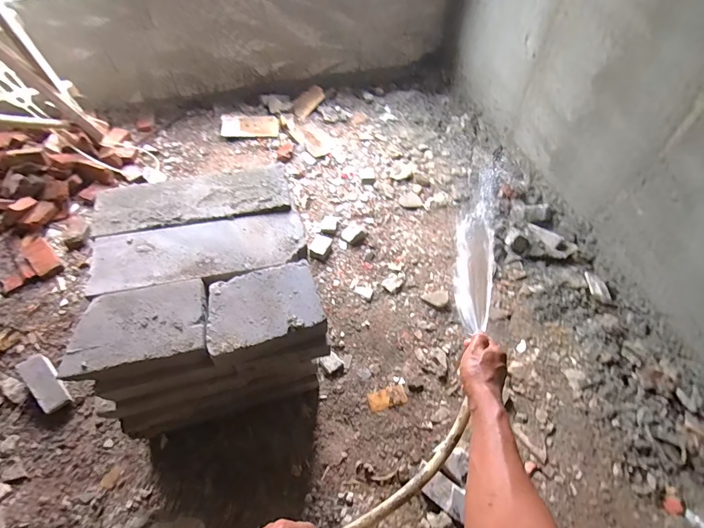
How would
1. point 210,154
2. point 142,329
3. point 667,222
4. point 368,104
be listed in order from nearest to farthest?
point 142,329 < point 667,222 < point 210,154 < point 368,104

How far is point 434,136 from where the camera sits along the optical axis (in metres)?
2.147

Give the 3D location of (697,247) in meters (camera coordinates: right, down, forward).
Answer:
(1.217, -0.058, 1.284)

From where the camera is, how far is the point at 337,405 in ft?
4.226

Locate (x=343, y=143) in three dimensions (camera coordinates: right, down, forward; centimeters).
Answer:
(-5.0, -70.0, 211.8)

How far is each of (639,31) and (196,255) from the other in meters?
1.698

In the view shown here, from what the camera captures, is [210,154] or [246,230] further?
[210,154]

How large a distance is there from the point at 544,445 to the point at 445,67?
227.6 cm

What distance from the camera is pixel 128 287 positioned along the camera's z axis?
0.958m

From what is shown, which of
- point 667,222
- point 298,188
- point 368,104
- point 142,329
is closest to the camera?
point 142,329

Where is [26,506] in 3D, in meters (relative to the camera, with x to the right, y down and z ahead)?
(-0.980, 0.733, 1.099)

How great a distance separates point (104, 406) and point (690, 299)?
1967 millimetres

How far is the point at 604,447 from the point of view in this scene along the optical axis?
1.218 metres

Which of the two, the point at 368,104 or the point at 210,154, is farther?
the point at 368,104

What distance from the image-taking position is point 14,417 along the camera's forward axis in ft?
4.045

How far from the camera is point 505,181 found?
188.7 cm

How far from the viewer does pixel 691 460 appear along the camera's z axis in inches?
46.11

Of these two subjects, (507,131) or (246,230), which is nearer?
(246,230)

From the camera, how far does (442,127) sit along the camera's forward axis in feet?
7.141

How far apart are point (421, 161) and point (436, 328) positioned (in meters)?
1.025

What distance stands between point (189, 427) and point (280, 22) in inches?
84.98

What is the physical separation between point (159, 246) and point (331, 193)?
99.7 centimetres

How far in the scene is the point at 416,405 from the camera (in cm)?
129.5
